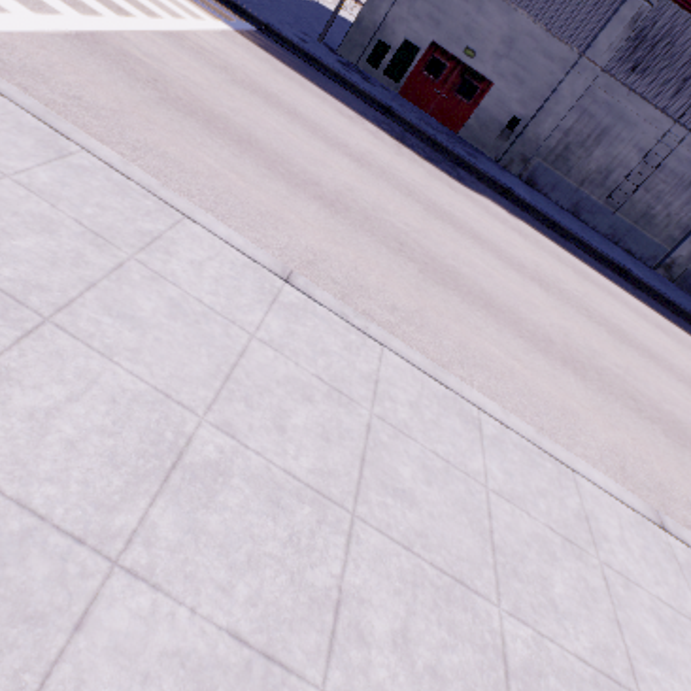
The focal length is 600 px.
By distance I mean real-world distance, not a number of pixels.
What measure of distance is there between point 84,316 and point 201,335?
0.95 meters

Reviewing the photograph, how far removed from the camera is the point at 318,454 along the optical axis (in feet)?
15.2

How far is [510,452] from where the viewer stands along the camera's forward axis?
645cm

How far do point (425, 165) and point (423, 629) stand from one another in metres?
15.0

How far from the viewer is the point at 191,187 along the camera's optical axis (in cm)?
736

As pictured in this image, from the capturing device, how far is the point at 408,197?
13216 millimetres

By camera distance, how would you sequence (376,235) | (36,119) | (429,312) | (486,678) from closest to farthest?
(486,678) < (36,119) < (429,312) < (376,235)

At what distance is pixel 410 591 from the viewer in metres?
4.18

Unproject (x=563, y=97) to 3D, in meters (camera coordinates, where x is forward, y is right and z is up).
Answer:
(23.17, 8.39, 9.70)

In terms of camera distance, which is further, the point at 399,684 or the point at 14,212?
the point at 14,212

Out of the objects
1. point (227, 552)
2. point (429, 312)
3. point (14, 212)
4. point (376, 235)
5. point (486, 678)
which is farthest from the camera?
point (376, 235)

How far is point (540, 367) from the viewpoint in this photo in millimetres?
9760

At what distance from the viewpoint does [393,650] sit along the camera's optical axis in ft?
12.3

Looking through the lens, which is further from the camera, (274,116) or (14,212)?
(274,116)

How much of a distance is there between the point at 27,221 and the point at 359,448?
3219mm

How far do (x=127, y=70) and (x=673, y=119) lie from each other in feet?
70.8

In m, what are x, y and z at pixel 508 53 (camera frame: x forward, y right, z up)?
(22.84, 6.28, 11.36)

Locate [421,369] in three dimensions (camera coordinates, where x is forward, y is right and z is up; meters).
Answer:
(6.64, 0.80, -0.22)

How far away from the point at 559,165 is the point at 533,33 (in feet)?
17.2

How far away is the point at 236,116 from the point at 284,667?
9.57 m

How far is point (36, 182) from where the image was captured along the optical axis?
198 inches

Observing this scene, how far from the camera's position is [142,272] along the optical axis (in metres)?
4.99
